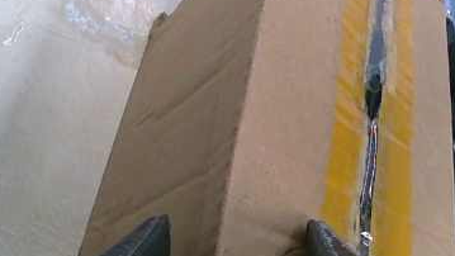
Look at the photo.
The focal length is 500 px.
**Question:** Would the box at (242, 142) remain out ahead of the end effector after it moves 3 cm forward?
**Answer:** No

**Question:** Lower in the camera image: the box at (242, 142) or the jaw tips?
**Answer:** The jaw tips

